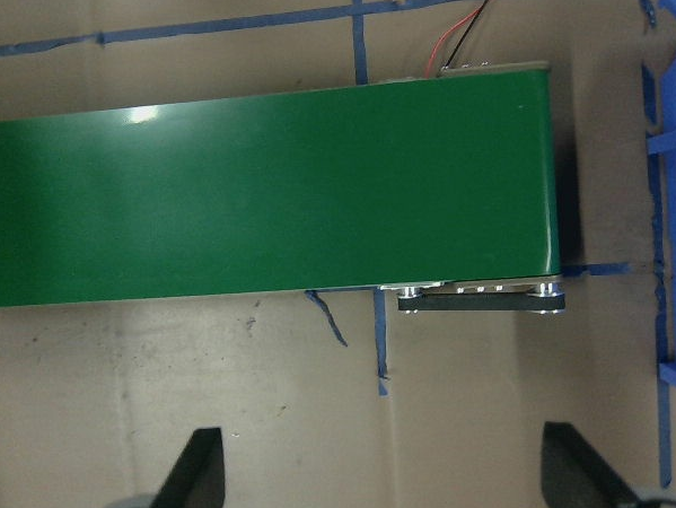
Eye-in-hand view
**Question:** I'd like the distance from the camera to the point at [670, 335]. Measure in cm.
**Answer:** Around 44.6 centimetres

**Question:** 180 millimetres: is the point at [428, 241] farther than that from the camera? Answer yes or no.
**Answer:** Yes

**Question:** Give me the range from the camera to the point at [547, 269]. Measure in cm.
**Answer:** Around 37.9 centimetres

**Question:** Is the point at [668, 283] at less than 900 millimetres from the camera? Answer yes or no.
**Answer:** Yes

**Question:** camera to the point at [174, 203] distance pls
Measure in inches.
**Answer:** Around 16.0 inches

